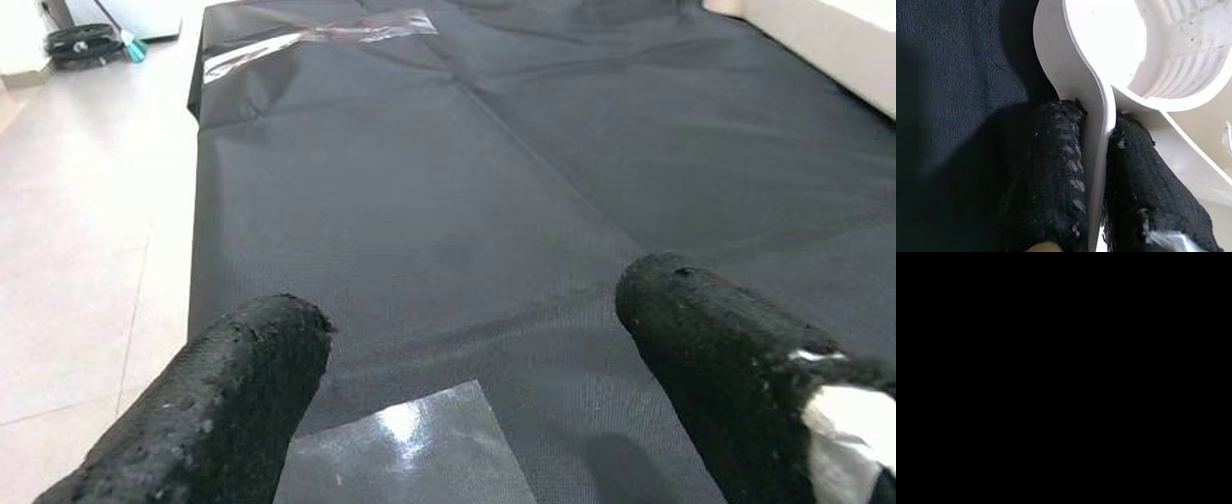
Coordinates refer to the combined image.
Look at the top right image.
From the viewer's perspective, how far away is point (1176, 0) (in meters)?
0.13

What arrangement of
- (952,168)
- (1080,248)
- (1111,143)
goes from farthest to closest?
(952,168) → (1111,143) → (1080,248)

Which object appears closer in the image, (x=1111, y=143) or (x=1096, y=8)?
(x=1111, y=143)

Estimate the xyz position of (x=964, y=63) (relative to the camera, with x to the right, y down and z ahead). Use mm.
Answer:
(-32, -20, 107)

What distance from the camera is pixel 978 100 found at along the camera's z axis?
0.11 m

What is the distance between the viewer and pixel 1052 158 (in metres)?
0.07

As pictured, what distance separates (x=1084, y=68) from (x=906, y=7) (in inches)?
2.35

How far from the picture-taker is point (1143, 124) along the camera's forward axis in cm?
9.9

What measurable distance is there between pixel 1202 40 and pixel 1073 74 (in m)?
0.06

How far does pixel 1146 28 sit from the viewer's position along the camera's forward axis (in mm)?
135

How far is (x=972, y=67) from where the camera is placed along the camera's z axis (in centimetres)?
10.8

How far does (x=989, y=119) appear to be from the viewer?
0.11m

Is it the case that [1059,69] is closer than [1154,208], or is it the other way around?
[1154,208]

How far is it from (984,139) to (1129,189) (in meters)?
0.06

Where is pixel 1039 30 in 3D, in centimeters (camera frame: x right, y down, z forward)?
(-0.8, -2.9, 10.3)

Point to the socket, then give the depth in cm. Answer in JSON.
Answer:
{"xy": [1163, 8], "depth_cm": 13.1}

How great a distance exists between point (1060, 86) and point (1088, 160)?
0.03 meters

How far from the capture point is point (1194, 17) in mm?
123
